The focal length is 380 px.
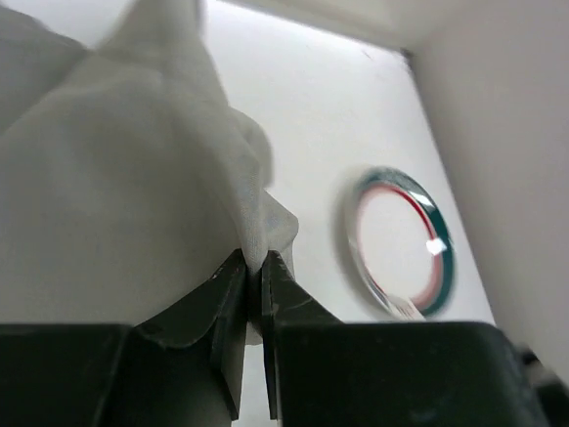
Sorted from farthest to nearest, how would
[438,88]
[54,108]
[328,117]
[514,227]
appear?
[438,88] → [514,227] → [328,117] → [54,108]

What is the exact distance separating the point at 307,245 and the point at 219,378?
34.5 cm

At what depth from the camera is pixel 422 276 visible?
0.518 m

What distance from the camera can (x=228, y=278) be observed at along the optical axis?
0.356ft

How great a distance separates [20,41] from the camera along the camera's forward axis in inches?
11.10

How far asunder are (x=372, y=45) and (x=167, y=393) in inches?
26.51

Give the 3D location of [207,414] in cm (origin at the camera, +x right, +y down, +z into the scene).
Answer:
(-1.4, 3.6, 6.8)

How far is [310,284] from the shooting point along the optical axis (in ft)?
1.328

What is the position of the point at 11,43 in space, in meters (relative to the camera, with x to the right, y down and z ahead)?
(-0.201, -0.125, 0.276)

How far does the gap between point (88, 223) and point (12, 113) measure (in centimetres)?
8.9

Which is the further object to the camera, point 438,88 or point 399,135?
point 438,88

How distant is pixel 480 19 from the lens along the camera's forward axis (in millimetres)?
584

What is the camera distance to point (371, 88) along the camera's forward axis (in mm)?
589

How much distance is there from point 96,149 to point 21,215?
66 mm

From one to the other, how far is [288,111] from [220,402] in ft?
1.385

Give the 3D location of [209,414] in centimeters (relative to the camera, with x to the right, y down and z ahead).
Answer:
(-1.4, 3.7, 6.9)

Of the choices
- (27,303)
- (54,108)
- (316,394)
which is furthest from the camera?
(54,108)

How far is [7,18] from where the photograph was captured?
0.294 meters

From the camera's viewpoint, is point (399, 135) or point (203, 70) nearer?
point (203, 70)

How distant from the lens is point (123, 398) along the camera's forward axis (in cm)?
3.7

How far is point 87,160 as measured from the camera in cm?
26.0

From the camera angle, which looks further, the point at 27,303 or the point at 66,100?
the point at 66,100

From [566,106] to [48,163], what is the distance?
0.601 m
